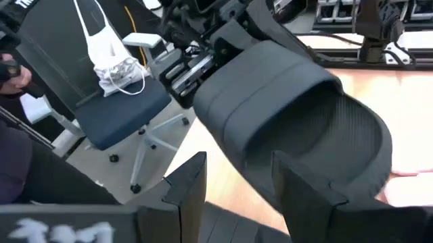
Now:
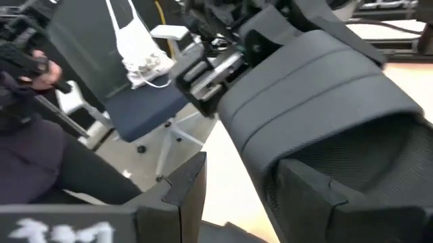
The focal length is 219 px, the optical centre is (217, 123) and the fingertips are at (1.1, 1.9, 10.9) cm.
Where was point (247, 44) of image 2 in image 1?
[217, 48]
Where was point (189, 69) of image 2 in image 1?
[170, 68]
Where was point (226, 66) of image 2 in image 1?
[200, 66]
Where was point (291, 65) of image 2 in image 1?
[249, 63]
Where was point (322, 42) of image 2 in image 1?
[273, 48]
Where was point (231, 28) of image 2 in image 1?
[203, 36]
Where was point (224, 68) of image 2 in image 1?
[198, 68]
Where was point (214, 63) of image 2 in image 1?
[190, 64]
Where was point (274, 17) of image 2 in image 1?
[236, 28]
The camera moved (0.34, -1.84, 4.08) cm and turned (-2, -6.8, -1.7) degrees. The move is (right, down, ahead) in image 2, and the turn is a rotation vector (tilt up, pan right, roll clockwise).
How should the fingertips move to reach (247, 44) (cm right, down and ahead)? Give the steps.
Same point in image 1: (217, 48)
Lens distortion: small
Without the rotation = (217, 48) rotated by (2, 6.8, 1.7) degrees = (246, 39)
Parallax in y = 39 - 44 = -5 px, too small to triangulate
Depth by eye ~ 15.0 cm
Right of the camera = (x - centre x) * depth / focal length = (247 - 217) * 15.0 / 219 = 2.1 cm
Down from the camera = (y - centre y) * depth / focal length = (44 - 123) * 15.0 / 219 = -5.4 cm
From the fingertips = (right, down, depth) - fingertips = (2.1, -5.4, 15.0) - (1.1, 1.9, 10.9) = (1.0, -7.3, 4.1) cm
Is that point where the fingertips would close? no
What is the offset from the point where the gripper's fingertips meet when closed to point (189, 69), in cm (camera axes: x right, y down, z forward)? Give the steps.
Same point in image 1: (170, 68)
Lens distortion: small
Without the rotation = (170, 68) rotated by (2, 6.8, 1.7) degrees = (198, 60)
Parallax in x = 198 - 189 = 9 px, too small to triangulate
Depth by eye ~ 16.6 cm
Right of the camera = (x - centre x) * depth / focal length = (189 - 217) * 16.6 / 219 = -2.1 cm
Down from the camera = (y - centre y) * depth / focal length = (69 - 123) * 16.6 / 219 = -4.1 cm
From the fingertips = (right, down, depth) - fingertips = (-2.1, -4.1, 16.6) - (1.1, 1.9, 10.9) = (-3.2, -6.0, 5.7) cm
Is that point where the fingertips would close? no
